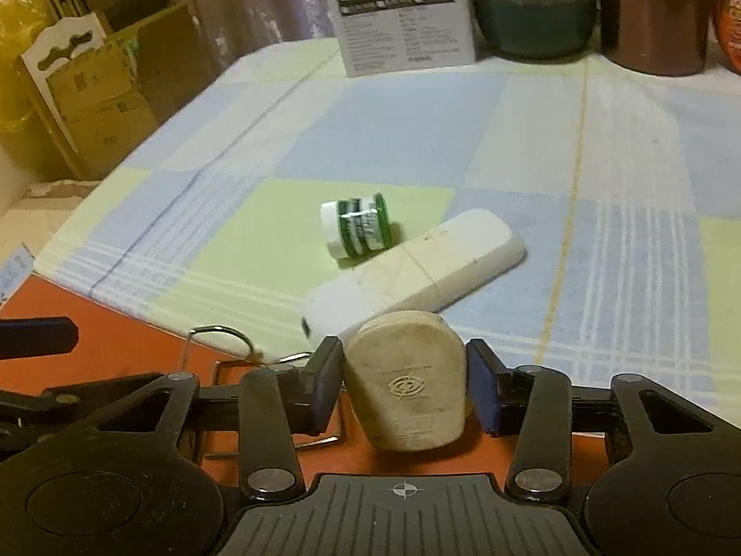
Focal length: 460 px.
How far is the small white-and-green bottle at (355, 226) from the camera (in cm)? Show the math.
True size ≈ 3.4 cm
Edge pixels: (324, 232), (389, 220)
Apparent size = sqrt((389 - 324)^2 + (232 - 220)^2) = 66 px
Distance = focal length * true size / apparent size = 460 * 3.4 / 66 = 23.7 cm
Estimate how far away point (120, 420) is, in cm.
6.9
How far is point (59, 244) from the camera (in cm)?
33.4
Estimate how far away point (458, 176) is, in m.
0.288
